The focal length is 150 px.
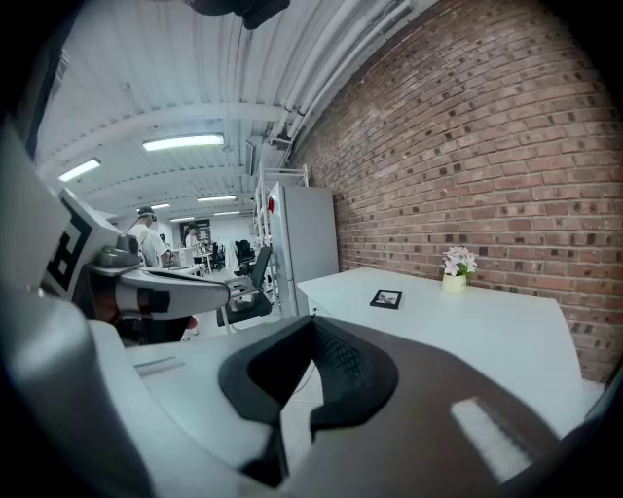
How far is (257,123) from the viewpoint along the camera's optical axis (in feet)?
5.294

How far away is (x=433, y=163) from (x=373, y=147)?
0.420 m

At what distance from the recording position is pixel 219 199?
3.616 meters

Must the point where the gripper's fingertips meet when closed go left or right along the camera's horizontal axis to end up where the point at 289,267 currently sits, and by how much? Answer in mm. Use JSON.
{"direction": "left", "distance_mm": 195}

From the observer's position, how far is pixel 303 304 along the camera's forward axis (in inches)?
47.59

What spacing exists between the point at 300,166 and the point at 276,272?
1480 millimetres

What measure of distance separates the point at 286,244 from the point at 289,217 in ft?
0.713

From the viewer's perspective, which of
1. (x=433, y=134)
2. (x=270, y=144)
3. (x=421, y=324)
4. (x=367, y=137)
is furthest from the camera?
(x=270, y=144)

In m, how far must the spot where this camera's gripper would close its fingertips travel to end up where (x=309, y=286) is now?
0.709

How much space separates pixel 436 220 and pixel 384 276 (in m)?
0.396

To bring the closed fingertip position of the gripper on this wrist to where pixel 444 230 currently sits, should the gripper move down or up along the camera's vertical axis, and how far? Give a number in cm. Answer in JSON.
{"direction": "up", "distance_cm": 13.9}

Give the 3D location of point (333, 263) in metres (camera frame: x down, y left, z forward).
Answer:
(0.129, -0.167, 1.338)

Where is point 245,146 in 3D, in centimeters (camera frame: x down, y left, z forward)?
(-169.2, 113.9, 201.8)

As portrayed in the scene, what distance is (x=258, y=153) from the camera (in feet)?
7.007

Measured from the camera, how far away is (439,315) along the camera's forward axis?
0.343 meters

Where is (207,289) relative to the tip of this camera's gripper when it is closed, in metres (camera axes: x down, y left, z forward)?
(-0.019, 0.084, 0.001)

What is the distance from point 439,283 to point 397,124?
840 millimetres

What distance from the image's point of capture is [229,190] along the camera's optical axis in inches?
141.66

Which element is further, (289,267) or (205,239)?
(205,239)

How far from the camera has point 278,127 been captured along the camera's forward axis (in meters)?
1.531

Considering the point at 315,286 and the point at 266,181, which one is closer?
the point at 315,286

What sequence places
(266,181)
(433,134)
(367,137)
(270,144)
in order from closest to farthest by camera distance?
(433,134) < (367,137) < (266,181) < (270,144)

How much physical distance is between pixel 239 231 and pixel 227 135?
2539 millimetres

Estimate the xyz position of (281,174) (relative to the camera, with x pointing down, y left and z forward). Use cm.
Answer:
(-87.2, 38.9, 160.3)

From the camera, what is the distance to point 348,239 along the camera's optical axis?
1.246 metres

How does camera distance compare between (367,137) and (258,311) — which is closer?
(367,137)

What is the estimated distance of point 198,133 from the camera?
1.351 meters
